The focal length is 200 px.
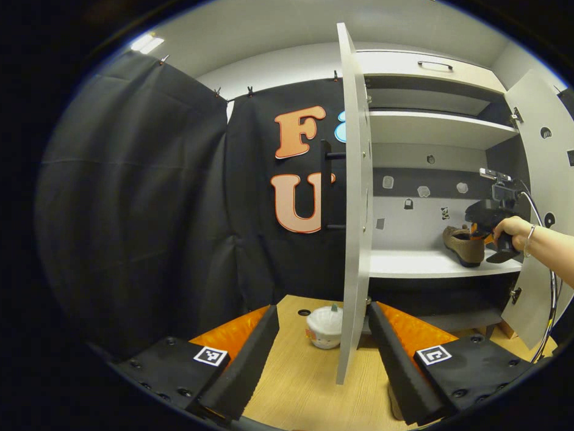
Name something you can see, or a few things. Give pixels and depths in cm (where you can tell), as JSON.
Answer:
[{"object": "wooden table", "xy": [312, 392]}, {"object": "shoe cabinet", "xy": [440, 130], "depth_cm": 42.8}, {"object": "small round pot", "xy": [324, 326], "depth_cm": 48.6}]

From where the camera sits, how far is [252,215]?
1075mm

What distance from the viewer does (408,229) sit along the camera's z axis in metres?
0.639

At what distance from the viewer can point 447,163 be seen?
1.785ft

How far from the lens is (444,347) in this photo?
1.96 inches

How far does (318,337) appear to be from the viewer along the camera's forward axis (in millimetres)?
479

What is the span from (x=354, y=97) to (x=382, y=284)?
731 millimetres

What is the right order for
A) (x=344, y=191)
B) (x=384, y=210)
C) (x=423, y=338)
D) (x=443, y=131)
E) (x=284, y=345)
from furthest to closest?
(x=344, y=191)
(x=384, y=210)
(x=284, y=345)
(x=443, y=131)
(x=423, y=338)

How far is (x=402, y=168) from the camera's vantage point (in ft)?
2.067

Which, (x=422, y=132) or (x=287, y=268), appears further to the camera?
(x=287, y=268)

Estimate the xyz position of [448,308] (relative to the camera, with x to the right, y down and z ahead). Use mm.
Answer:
(512, 358, 405)

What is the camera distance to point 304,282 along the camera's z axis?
100.5 cm

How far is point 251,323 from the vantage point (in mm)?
123

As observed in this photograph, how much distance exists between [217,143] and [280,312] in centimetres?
104.5

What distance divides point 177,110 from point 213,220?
2.276 feet

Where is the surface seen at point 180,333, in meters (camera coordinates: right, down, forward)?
(-0.564, 0.630, 0.684)

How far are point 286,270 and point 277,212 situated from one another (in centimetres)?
36.3

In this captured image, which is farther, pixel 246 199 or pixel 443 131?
pixel 246 199
